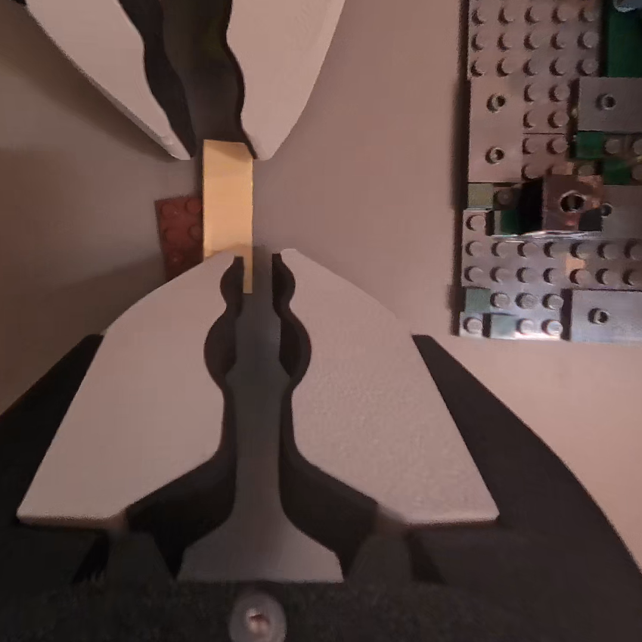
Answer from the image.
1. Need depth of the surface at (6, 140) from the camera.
14.4 centimeters
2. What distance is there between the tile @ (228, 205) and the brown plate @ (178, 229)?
1.8 centimeters
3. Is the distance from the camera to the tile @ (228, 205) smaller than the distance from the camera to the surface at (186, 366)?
No
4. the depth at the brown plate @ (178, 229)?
15.0 centimeters
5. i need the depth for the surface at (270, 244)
15.5 centimeters
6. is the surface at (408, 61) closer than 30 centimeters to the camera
Yes
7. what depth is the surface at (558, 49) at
15.4 centimeters
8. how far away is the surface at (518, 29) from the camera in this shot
15.3 centimeters
